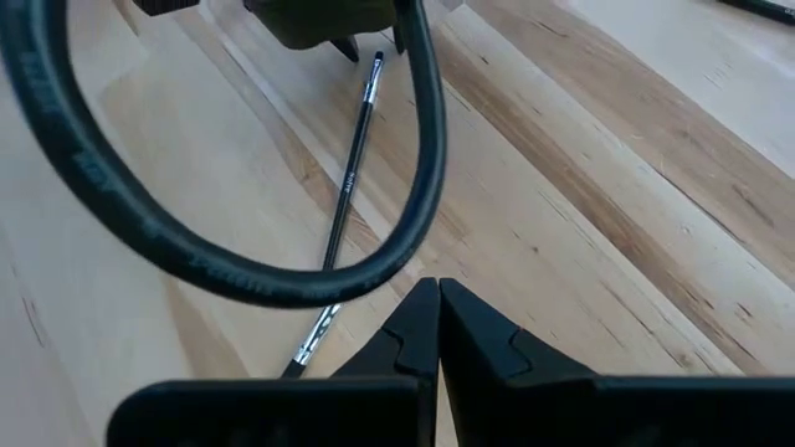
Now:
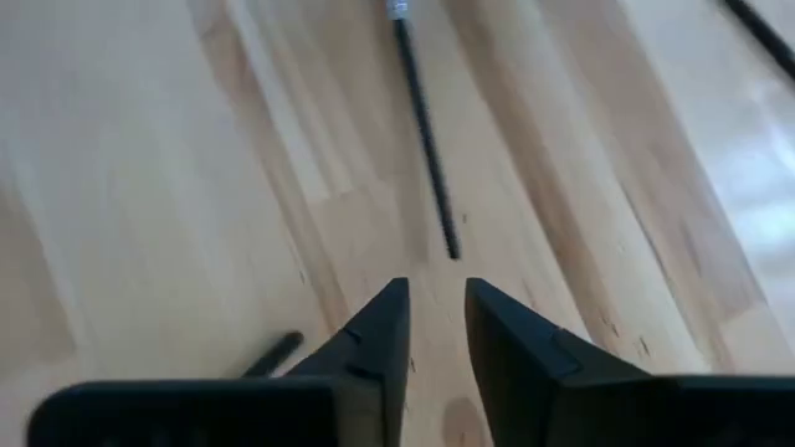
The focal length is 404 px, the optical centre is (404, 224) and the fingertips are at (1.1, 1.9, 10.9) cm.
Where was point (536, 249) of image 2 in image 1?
[607, 256]
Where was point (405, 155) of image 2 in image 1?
[470, 216]
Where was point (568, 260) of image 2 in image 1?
[641, 258]
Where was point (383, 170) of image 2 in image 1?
[457, 233]
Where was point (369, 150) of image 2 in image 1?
[442, 221]
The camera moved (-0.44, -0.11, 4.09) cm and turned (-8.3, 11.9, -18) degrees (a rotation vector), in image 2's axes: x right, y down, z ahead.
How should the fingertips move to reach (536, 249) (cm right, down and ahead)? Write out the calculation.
Same point in image 1: (607, 256)
Lens distortion: small
Corrected for the turn = (607, 256) rotated by (8.3, -11.9, 18) degrees = (501, 242)
Shift in x = 501 - 536 = -35 px
Pixels from centre = 501 - 404 = 97 px
Depth = (focal length * move right - pixels from centre * move ahead) / shift = (404 * (-0.44) - 97 * 4.09) / (-35) = (-177.76 - 396.73) / (-35) = -574.49 / (-35) = 16.4 cm
Right of the camera = (x - centre x) * depth / focal length = (536 - 404) * 16.4 / 404 = 5.4 cm
Down from the camera = (y - centre y) * depth / focal length = (249 - 224) * 16.4 / 404 = 1.0 cm
Offset = (right, down, depth) - fingertips = (5.4, 1.0, 16.4) - (1.1, 1.9, 10.9) = (4.3, -0.9, 5.5) cm
Would the fingertips close on that exact spot? no
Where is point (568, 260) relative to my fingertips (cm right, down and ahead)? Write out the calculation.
Same point in image 1: (641, 258)
Lens distortion: small
Corrected for the turn = (641, 258) rotated by (8.3, -11.9, 18) degrees = (527, 252)
Shift in x = 527 - 568 = -41 px
Pixels from centre = 527 - 404 = 123 px
Depth = (focal length * move right - pixels from centre * move ahead) / shift = (404 * (-0.44) - 123 * 4.09) / (-41) = (-177.76 - 503.07) / (-41) = -680.83 / (-41) = 16.6 cm
Right of the camera = (x - centre x) * depth / focal length = (568 - 404) * 16.6 / 404 = 6.7 cm
Down from the camera = (y - centre y) * depth / focal length = (260 - 224) * 16.6 / 404 = 1.5 cm
Offset = (right, down, depth) - fingertips = (6.7, 1.5, 16.6) - (1.1, 1.9, 10.9) = (5.6, -0.4, 5.7) cm
Would the fingertips close on that exact spot? no
